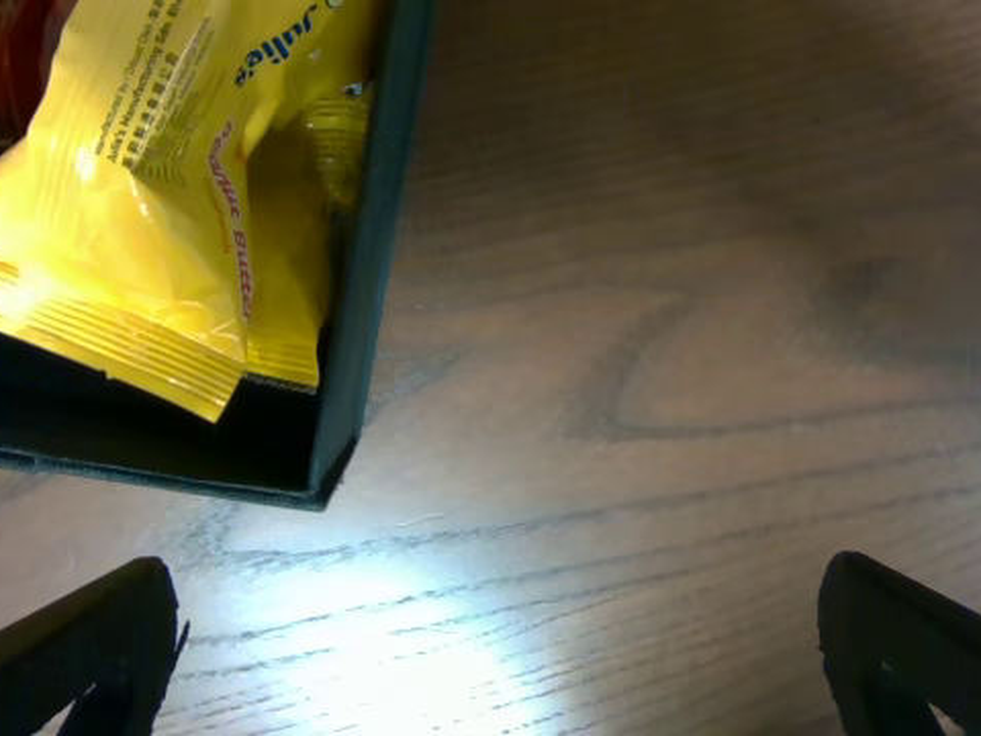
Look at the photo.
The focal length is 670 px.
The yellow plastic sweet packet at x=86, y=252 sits 97mm from the gripper's fingertips.
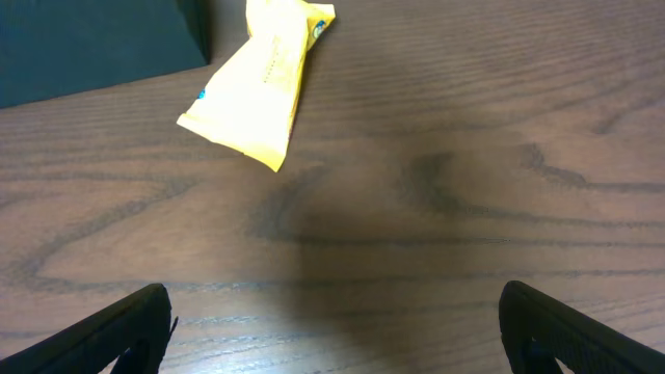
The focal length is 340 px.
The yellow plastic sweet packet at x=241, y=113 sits 144mm from the gripper's fingertips.
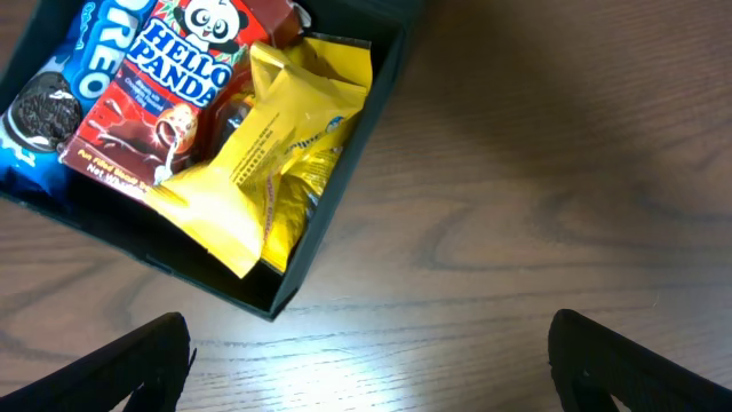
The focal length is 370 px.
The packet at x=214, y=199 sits 136mm from the gripper's fingertips.
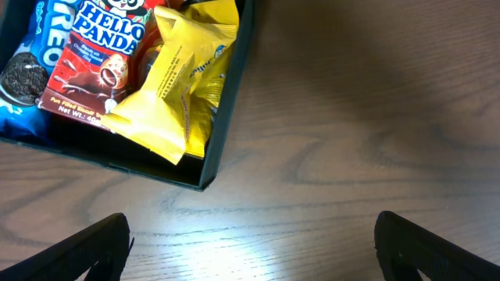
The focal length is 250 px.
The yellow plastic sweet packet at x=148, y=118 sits 128mm from the gripper's fingertips.
